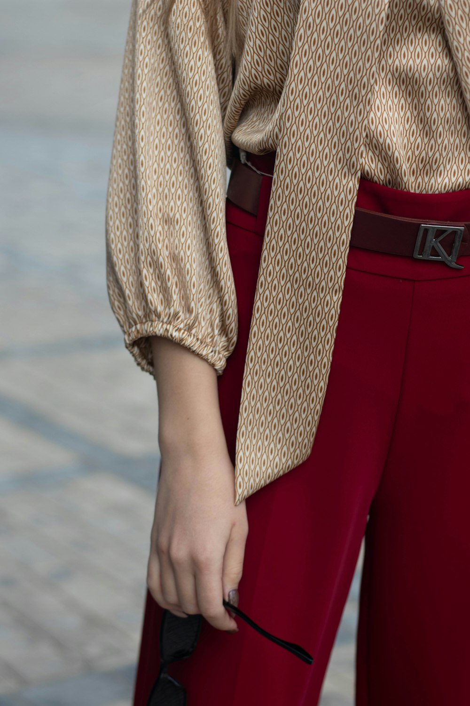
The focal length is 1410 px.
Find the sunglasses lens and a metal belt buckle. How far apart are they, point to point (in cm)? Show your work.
Sunglasses lens: pixel (179, 635), depth ≈ 134.9 cm
Metal belt buckle: pixel (437, 245), depth ≈ 125.7 cm
Offset in the image plane ≈ 43.5 cm
Depth offset = 134.9 − 125.7 = 9.2 cm
Distance = √(offset in the image plane² + depth offset²) = √(43.5² + 9.2²) = 44.5 cm
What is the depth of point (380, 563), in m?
1.373
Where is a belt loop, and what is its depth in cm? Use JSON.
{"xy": [263, 204], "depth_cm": 131.2}
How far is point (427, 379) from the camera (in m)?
1.280
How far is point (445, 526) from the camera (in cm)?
130.8
